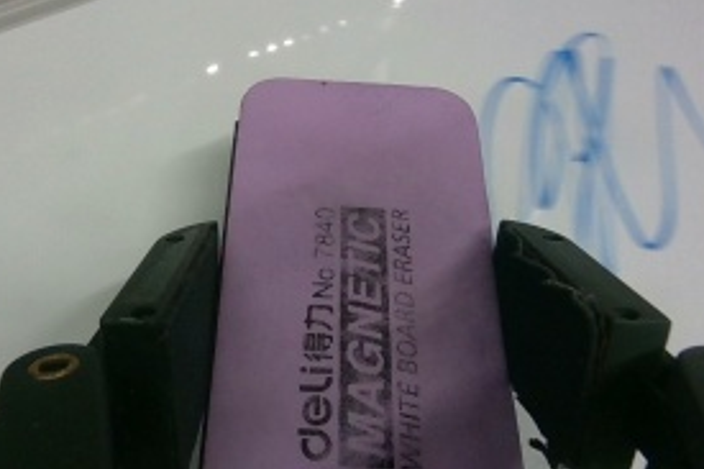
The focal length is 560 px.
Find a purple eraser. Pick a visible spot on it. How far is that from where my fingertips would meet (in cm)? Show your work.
Where the fingertips would meet: pixel (352, 283), depth: about 11.4 cm
Purple eraser: pixel (362, 444), depth: about 7.8 cm
Ahead = object depth - fingertip depth = 7.8 - 11.4 = -3.6 cm
Right of the fingertips: about -0.2 cm
Down from the fingertips: about 2.0 cm
Straight-line distance = sqrt(ahead^2 + right^2 + down^2) = sqrt((-3.6)^2 + (-0.2)^2 + 2.0^2) = 4.1 cm
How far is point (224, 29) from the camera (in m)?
0.163
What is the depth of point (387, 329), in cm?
8.5
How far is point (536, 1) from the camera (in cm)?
17.6
